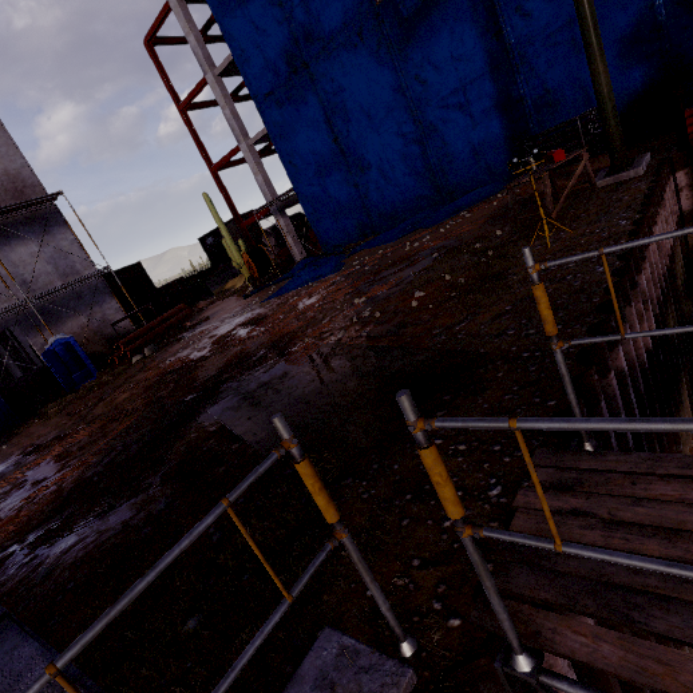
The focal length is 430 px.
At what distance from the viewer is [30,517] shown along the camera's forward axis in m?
6.65

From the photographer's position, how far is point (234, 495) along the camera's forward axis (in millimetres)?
1533

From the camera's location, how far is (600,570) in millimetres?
2054

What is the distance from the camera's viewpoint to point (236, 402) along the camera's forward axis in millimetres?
7034

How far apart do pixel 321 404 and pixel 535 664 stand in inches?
147

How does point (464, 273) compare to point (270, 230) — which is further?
point (270, 230)

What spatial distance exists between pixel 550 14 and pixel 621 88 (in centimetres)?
329

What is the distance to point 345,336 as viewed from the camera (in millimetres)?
7786

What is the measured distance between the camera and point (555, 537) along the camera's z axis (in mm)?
1387

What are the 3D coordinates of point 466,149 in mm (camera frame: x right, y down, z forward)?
(4785, -7891, 17476)

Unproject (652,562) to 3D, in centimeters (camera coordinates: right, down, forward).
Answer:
(88, 62, 123)

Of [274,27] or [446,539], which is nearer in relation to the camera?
[446,539]

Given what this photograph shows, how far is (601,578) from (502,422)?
4.49 feet

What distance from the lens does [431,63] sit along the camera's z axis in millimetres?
16679

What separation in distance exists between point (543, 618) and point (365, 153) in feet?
67.9

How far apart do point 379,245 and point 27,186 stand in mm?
17898

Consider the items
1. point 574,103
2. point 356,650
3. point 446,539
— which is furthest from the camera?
point 574,103

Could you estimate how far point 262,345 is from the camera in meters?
10.6

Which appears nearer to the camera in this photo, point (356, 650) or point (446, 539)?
point (356, 650)

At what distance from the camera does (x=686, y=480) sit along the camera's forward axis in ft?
7.54

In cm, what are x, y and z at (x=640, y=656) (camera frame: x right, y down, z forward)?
(117, 124, 169)

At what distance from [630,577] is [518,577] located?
0.50 meters

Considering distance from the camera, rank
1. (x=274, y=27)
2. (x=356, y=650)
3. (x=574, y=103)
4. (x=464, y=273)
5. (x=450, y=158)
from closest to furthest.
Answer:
1. (x=356, y=650)
2. (x=464, y=273)
3. (x=574, y=103)
4. (x=450, y=158)
5. (x=274, y=27)
